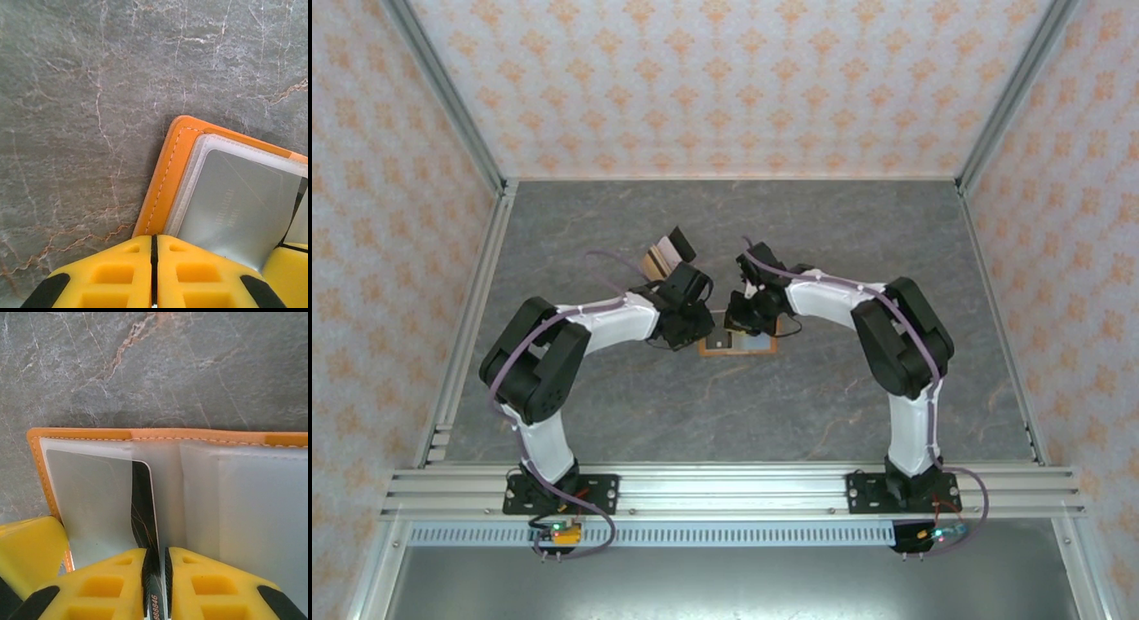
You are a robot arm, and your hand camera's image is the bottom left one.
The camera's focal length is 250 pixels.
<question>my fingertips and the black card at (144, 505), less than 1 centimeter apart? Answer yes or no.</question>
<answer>No</answer>
